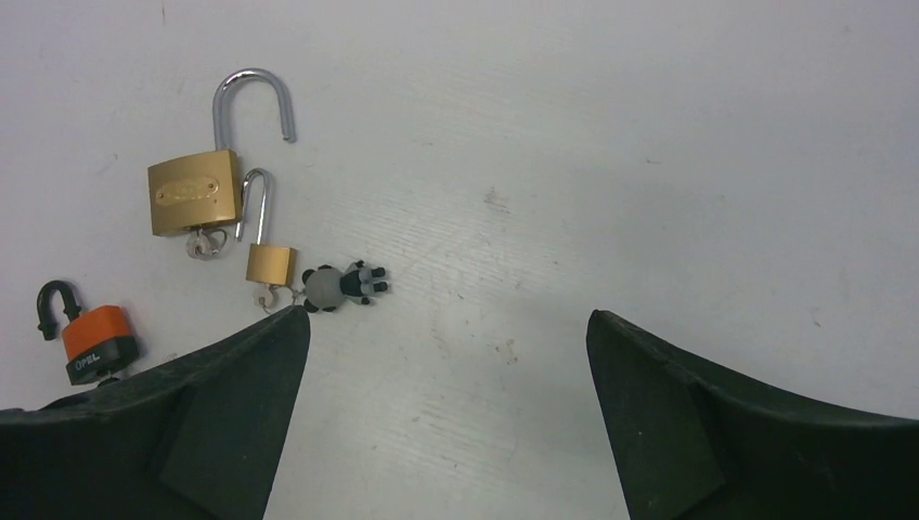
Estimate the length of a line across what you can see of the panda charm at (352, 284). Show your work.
Real span ~ 5.3 cm
Opposite edges: (303, 291), (384, 281)
Span in the image = sqrt((384 - 303)**2 + (291 - 281)**2) = 82 px
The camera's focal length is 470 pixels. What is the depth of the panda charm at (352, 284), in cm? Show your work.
Depth = focal length * real span / span in the image = 470 * 5.3 / 82 = 30.4 cm
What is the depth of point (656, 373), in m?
0.097
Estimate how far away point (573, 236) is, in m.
0.303
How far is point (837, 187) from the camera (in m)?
0.285
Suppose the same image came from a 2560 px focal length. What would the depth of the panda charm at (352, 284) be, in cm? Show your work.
Depth = focal length * real span / span in the image = 2560 * 5.3 / 82 = 165.5 cm
